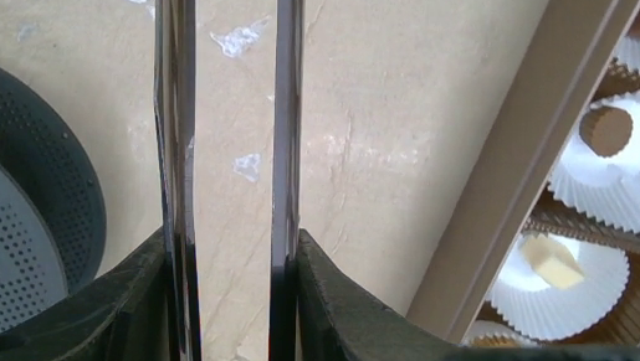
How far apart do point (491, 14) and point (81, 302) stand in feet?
0.781

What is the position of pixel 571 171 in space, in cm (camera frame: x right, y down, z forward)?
(13.0, -0.5, 29.5)

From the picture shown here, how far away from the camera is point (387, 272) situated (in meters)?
0.332

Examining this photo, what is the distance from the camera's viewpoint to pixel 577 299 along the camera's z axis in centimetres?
32.0

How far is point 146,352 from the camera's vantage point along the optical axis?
0.326ft

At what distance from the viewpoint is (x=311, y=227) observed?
31.4 centimetres

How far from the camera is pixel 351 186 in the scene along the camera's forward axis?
0.997ft

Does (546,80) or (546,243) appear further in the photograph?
(546,243)

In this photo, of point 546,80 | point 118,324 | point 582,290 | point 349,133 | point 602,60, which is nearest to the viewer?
point 118,324

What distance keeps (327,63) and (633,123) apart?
153 mm

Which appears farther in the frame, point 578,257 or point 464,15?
point 578,257

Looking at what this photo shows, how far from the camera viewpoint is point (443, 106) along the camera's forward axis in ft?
0.936

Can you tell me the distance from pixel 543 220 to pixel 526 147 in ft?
0.121

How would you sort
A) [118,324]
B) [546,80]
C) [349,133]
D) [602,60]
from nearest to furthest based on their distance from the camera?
[118,324] → [602,60] → [546,80] → [349,133]

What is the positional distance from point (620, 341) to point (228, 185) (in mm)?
231

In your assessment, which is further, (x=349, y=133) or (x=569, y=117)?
(x=349, y=133)

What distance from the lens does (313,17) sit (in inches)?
10.20

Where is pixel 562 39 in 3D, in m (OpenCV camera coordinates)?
(0.107, -0.063, 0.246)

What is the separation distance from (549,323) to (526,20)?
16.8 cm

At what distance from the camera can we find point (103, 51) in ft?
0.848

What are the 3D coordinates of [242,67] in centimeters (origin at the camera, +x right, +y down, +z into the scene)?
(-4.0, -5.8, 26.8)

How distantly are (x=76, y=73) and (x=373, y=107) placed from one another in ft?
0.510

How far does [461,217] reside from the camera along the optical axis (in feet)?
1.001
